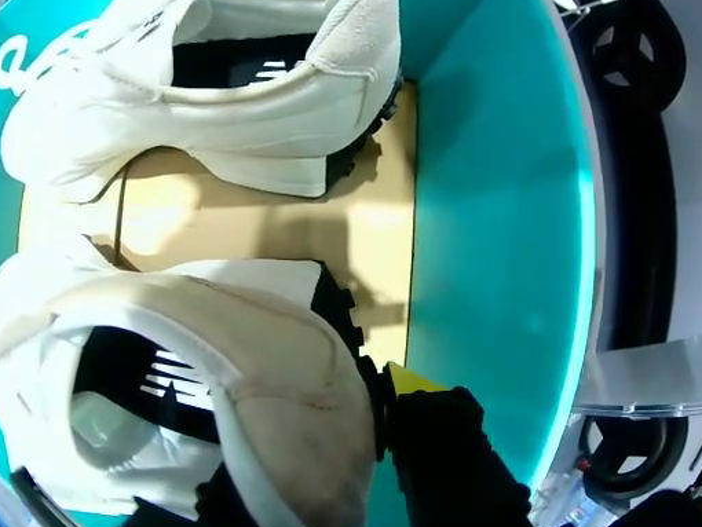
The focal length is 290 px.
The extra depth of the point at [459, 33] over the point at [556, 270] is 5.2 cm.
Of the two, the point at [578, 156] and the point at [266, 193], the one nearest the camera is the point at [578, 156].
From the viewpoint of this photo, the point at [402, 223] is 19.8 cm away.
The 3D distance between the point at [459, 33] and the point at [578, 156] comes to 12.6 cm.
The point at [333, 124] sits 11.4 cm from the camera.
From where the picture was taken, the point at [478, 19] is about 11.0 cm away.
